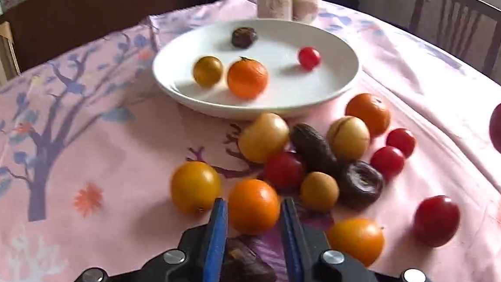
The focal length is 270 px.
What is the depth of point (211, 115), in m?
0.25
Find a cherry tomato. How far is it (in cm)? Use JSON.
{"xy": [436, 218], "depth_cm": 15.0}
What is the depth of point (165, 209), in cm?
19.6
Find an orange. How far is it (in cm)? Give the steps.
Pixel: (252, 201)
Opposite edges: (253, 179), (253, 234)
Apparent size = 234 - 179 = 55 px
Actual size ≈ 3.7 cm
Depth = focal length * actual size / apparent size = 270 * 3.7 / 55 = 18.2 cm
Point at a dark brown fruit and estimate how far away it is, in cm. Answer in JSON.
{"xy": [361, 185], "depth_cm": 18.7}
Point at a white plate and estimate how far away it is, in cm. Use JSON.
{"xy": [294, 90], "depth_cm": 29.9}
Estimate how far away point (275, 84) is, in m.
0.31
